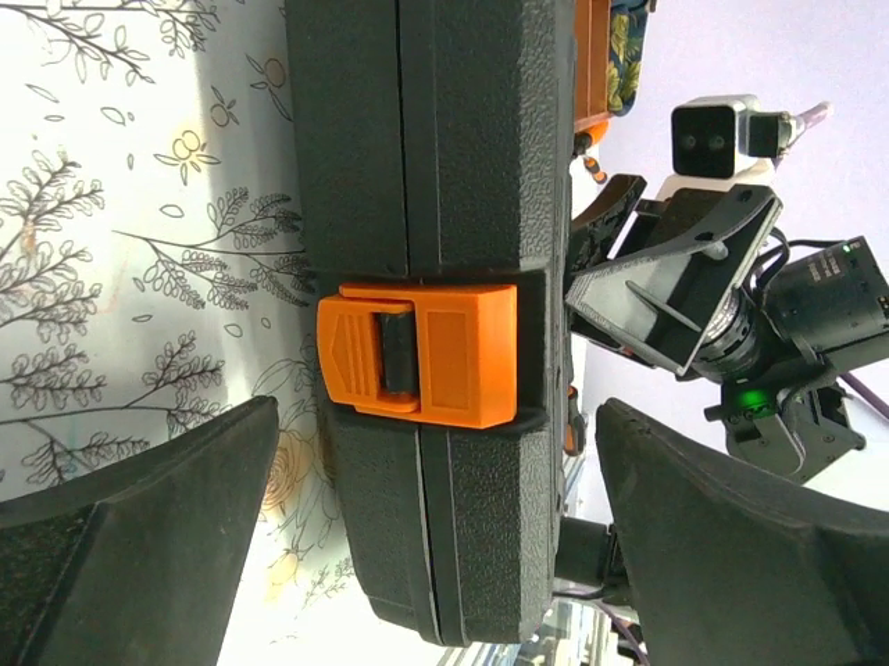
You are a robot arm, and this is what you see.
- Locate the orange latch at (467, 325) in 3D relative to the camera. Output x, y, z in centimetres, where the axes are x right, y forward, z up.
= (0.5, 13.3, 0.4)
